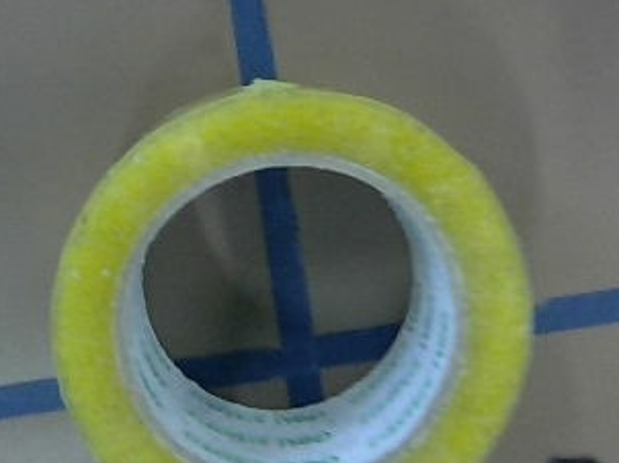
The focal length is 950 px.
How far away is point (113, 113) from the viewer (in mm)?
259

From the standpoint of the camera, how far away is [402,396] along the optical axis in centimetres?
25.0

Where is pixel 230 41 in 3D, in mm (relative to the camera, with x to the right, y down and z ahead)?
(-22, -52, 258)

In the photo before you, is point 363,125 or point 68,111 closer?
point 363,125

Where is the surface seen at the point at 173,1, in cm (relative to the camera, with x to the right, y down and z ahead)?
(-3.7, -6.3, 25.4)

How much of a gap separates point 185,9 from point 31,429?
0.13 metres

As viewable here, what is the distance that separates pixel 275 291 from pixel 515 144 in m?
0.08

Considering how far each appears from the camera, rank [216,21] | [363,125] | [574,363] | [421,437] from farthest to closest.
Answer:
[574,363] > [216,21] > [421,437] > [363,125]

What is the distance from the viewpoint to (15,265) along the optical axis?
26.5 cm

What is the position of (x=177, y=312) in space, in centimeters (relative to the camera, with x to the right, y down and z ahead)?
(-3.8, 2.3, 27.2)

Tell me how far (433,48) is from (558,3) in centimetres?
3.6

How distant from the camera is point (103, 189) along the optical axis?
0.699ft

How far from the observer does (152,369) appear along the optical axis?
0.25 meters

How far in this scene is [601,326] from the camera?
284 millimetres

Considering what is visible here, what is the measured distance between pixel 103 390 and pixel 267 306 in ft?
0.21

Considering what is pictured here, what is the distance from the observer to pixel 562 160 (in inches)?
10.76

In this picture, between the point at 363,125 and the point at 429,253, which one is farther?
the point at 429,253

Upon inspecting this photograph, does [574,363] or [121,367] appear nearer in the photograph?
[121,367]

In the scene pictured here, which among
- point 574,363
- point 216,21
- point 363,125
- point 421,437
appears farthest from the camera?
point 574,363

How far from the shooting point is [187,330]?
273 mm

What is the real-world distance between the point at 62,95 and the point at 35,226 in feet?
0.12

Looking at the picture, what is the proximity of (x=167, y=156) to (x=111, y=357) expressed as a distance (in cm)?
5.0

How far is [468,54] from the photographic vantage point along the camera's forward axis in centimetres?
26.5
